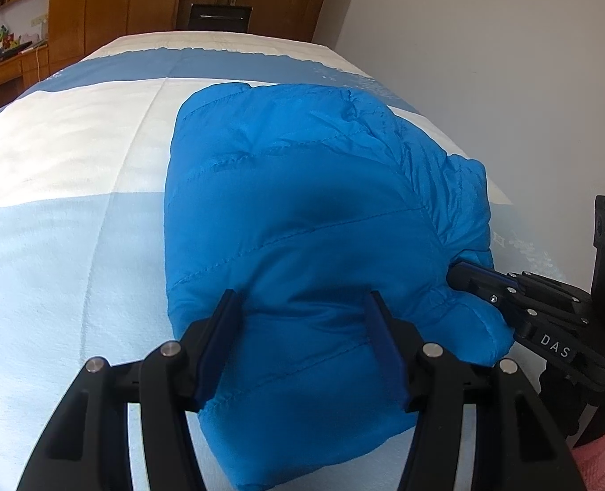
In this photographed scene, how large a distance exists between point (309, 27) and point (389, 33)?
1327mm

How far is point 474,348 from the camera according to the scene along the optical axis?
0.12 metres

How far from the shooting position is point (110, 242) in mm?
155

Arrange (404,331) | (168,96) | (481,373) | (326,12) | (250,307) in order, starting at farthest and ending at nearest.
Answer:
(326,12)
(168,96)
(250,307)
(404,331)
(481,373)

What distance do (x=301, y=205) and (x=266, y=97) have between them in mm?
114

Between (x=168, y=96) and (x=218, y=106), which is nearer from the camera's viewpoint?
(x=218, y=106)

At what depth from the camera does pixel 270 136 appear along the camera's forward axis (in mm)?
169

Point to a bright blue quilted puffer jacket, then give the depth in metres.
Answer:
[310, 225], 0.132 metres

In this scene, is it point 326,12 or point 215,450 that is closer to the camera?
point 215,450

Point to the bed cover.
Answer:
[57, 216]

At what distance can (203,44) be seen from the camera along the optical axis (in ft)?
1.98

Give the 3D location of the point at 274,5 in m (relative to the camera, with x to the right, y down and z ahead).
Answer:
(-0.252, -2.234, 1.807)

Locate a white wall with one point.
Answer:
[501,52]

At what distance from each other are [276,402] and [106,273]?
13.0 centimetres

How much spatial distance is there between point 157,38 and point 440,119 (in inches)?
48.52

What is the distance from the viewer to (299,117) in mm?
177

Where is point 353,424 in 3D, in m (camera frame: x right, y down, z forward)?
(0.020, 0.072, 0.092)

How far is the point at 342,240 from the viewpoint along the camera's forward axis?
132 mm

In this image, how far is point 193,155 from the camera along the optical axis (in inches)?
6.41

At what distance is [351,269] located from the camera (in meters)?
0.13
